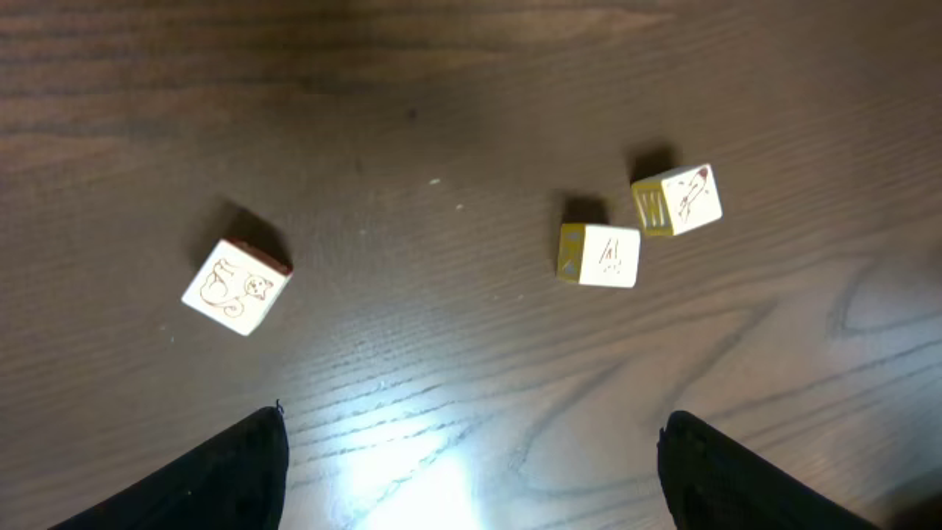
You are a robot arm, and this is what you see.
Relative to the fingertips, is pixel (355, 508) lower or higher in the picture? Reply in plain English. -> Pixel (355, 508) is lower in the picture.
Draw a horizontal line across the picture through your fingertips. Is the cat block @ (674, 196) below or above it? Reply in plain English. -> In the picture, the cat block @ (674, 196) is above the fingertips.
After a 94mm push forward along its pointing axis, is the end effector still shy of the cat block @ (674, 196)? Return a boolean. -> true
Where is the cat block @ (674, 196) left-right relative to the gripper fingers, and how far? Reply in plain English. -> Roughly 102mm right for the cat block @ (674, 196).
